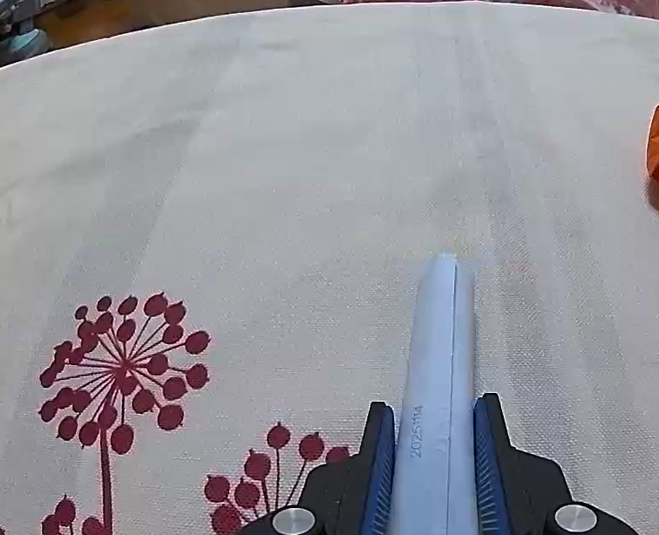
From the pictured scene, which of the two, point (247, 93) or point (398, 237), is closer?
point (398, 237)

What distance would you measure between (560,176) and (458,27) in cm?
13.7

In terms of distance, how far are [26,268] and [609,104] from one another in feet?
0.840

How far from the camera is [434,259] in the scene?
15.8cm

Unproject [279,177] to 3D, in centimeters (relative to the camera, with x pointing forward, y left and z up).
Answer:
(19.6, 1.9, 3.3)

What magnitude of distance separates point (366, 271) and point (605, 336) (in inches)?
2.88

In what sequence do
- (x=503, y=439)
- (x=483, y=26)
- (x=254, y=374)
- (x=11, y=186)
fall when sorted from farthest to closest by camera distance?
(x=483, y=26) → (x=11, y=186) → (x=254, y=374) → (x=503, y=439)

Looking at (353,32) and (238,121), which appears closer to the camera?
(238,121)

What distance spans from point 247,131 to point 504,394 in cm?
14.9

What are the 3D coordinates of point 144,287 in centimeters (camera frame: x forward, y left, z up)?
(16.6, 6.0, -0.6)

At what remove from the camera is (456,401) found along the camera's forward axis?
11.9 centimetres

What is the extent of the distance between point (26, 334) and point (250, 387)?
0.278 ft

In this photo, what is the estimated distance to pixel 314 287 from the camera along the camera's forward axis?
15.9cm

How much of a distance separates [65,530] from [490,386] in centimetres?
11.9

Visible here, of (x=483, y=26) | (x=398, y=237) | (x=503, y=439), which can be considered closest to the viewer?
(x=503, y=439)

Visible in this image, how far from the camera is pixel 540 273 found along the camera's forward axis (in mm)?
154

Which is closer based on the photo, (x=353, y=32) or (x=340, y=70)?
(x=340, y=70)

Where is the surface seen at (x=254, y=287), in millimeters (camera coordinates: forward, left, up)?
(161, 23, -6)

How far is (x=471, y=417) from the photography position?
116 mm

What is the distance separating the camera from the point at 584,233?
16.4cm

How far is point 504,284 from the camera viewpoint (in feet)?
0.500

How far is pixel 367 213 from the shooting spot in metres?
0.178

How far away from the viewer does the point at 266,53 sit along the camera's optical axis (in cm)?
26.6
